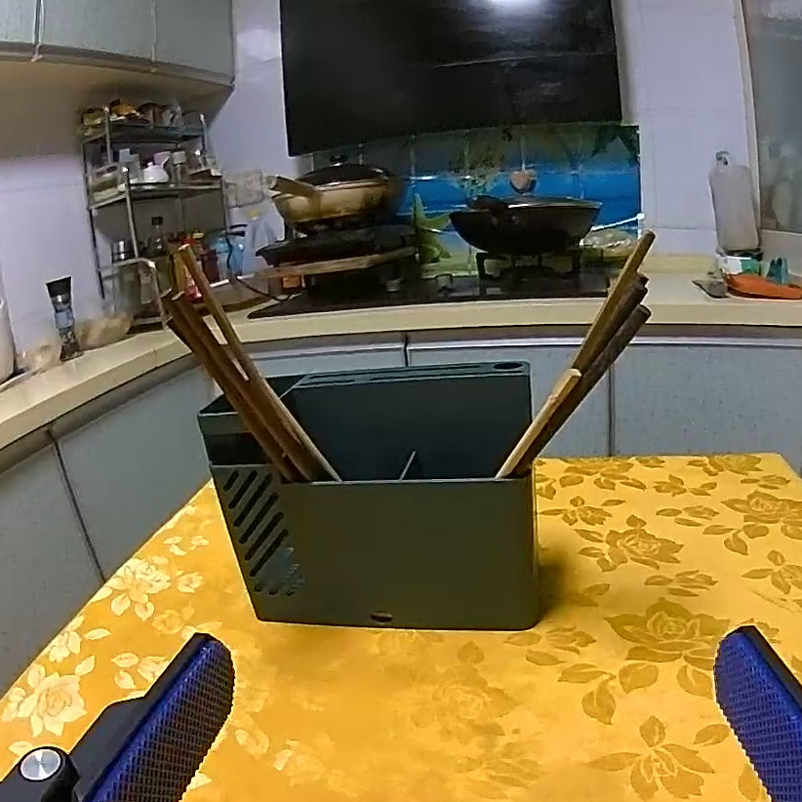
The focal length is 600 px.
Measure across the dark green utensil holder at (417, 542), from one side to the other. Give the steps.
Physical size ≈ 17.3 cm
Edge pixels: (362, 371), (378, 627)
Size in pixels = √((378 - 362)² + (627 - 371)²) = 256 px
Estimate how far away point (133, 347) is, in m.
1.038
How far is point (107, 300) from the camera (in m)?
1.251
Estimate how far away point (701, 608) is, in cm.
38.7
